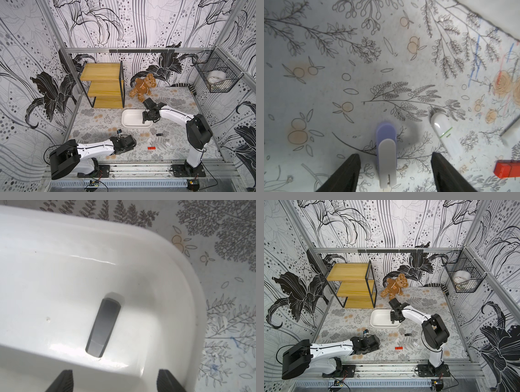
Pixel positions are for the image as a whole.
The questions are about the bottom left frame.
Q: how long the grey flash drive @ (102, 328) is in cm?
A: It measures roughly 5.9 cm.
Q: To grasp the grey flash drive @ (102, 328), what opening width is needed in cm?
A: Close to 1.9 cm.
